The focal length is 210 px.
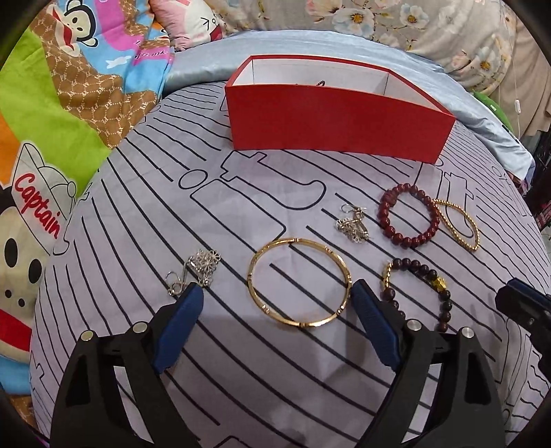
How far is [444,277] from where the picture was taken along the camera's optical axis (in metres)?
0.117

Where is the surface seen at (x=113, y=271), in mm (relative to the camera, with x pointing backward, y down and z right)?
(-119, 35, -119)

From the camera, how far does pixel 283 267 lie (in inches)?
4.97

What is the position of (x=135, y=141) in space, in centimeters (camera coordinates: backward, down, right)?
(-21.6, -10.7, -18.3)

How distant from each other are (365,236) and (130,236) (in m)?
0.174

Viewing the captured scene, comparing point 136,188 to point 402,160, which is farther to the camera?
point 402,160

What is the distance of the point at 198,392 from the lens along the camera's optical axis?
3.20 inches

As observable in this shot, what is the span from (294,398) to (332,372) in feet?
0.083

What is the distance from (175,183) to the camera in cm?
16.7

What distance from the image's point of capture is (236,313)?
0.361 feet

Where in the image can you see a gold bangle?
[299, 282]

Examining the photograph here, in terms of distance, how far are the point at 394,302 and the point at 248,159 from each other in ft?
0.534

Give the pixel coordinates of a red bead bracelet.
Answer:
(408, 215)

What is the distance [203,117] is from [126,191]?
14.0 centimetres

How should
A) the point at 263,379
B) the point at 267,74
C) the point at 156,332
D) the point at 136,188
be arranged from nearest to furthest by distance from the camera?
the point at 156,332 → the point at 263,379 → the point at 136,188 → the point at 267,74

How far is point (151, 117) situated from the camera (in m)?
0.261

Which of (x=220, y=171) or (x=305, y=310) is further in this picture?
(x=220, y=171)

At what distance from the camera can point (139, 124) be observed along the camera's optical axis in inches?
9.78

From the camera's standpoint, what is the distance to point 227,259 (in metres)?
0.129

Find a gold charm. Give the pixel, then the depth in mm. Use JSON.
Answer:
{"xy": [439, 284], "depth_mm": 109}

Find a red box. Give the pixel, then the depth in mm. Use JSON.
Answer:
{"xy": [337, 120], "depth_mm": 163}

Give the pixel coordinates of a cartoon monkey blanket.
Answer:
[52,137]

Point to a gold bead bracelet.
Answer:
(456, 223)
